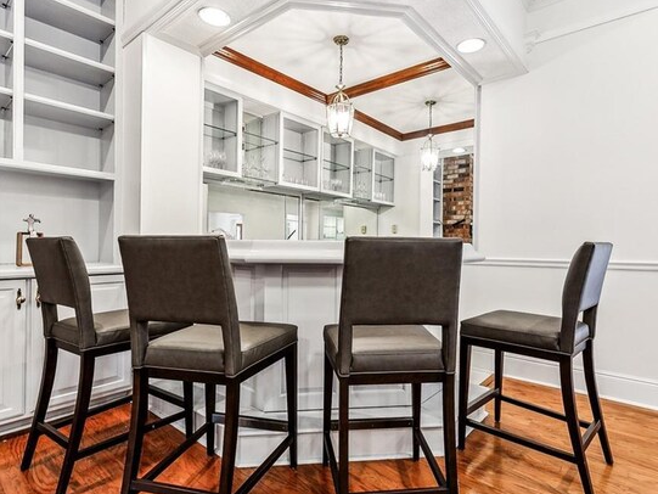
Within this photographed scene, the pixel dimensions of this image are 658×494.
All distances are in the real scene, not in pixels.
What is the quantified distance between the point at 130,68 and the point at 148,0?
43 cm

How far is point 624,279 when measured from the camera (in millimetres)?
2487

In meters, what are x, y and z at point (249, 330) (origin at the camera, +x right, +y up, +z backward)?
(-0.31, -0.33, -1.59)

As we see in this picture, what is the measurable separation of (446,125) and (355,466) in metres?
4.44

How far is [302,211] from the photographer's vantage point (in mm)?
4568

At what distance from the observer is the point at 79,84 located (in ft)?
9.16

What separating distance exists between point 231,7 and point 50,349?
6.36 ft

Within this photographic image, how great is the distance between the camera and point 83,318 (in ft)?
5.27

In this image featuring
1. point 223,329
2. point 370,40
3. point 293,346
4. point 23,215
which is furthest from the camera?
point 370,40

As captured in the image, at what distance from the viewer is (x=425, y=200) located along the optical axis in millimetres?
5399

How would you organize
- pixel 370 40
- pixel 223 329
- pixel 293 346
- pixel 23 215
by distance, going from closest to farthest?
pixel 223 329 → pixel 293 346 → pixel 23 215 → pixel 370 40

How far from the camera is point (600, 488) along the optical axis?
159 cm

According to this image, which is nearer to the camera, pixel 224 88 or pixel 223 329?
pixel 223 329

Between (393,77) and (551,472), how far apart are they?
11.3 ft

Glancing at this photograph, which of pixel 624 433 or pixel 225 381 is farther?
pixel 624 433

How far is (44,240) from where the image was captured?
64.2 inches

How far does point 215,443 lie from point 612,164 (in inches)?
114

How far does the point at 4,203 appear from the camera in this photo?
2466 millimetres

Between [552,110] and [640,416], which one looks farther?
[552,110]

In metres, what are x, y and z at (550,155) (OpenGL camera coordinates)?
(1.60, 0.66, -2.78)

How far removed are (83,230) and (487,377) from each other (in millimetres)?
3069

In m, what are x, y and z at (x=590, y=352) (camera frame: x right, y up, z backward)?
(1.21, -0.49, -1.77)

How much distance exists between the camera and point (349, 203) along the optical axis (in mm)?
5182
